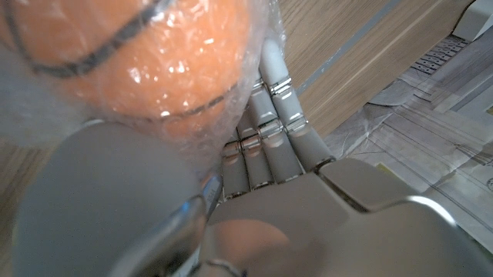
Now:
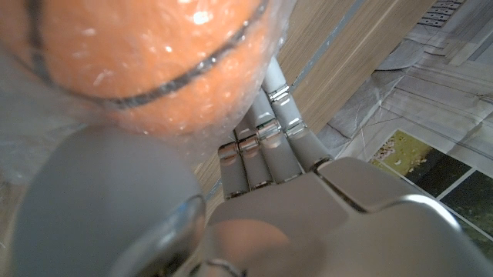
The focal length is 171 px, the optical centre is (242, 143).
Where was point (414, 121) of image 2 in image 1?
[396, 158]
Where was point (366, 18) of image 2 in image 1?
[361, 54]
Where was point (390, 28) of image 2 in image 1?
[385, 67]
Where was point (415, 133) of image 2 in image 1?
[395, 169]
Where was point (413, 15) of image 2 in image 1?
[407, 59]
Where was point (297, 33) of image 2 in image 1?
[293, 56]
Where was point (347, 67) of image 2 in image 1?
[340, 95]
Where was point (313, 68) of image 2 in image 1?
[306, 91]
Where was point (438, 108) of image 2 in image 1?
[419, 149]
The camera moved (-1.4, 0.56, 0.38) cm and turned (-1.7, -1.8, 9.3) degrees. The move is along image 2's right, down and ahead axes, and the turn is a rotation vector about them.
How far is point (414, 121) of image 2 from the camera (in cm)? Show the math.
Same point in image 1: (396, 158)
Lens distortion: small
With the camera's turn undone = (396, 158) rotated by (1.7, 1.8, -9.3) degrees = (406, 127)
Disparity in x = 406 − 414 = -8 px, too small to triangulate
Depth ≈ 36.3 cm
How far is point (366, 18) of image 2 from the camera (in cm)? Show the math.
Same point in image 1: (361, 54)
Lens distortion: small, but non-square pixels can throw off triangulation
Depth ≈ 28.6 cm
